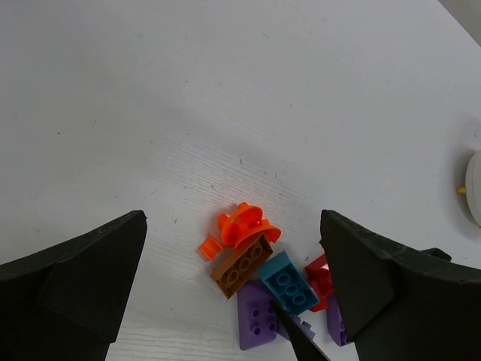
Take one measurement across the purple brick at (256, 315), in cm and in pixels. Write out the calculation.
True size ≈ 5.7 cm
Edge pixels: (255, 281), (258, 345)
Size in pixels = √((258 − 255)² + (345 − 281)²) = 64 px
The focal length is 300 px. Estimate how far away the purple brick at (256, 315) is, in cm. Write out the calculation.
Depth = focal length × true size ÷ size in pixels = 300 × 5.7 ÷ 64 = 26.7 cm
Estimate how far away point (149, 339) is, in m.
0.245
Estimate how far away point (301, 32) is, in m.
0.350
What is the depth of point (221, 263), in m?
0.263
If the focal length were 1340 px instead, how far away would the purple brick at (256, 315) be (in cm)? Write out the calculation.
Depth = focal length × true size ÷ size in pixels = 1340 × 5.7 ÷ 64 = 119.3 cm
